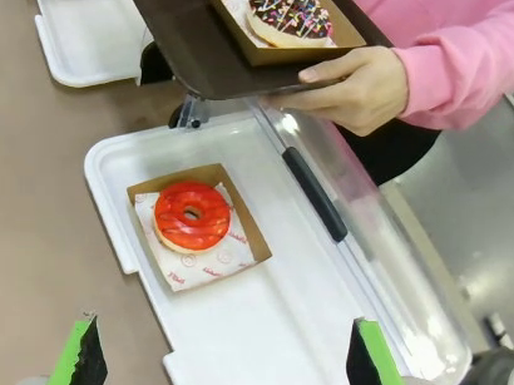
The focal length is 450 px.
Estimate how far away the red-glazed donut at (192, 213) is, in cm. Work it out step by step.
Real size ~ 8.8 cm
Opposite edges: (154, 216), (230, 216)
Apparent size = 230 - 154 = 76 px
Distance = focal length * real size / apparent size = 450 * 8.8 / 76 = 52.1 cm
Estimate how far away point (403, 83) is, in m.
0.39
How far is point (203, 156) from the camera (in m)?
0.61
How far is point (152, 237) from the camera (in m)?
0.52
